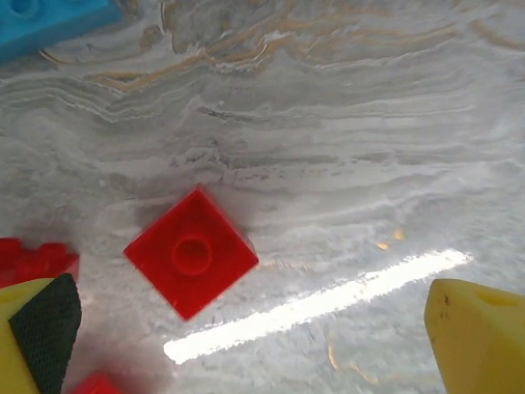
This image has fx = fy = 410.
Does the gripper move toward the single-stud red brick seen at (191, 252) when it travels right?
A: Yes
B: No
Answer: B
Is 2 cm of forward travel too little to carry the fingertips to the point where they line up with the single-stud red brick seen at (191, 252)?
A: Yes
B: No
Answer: A
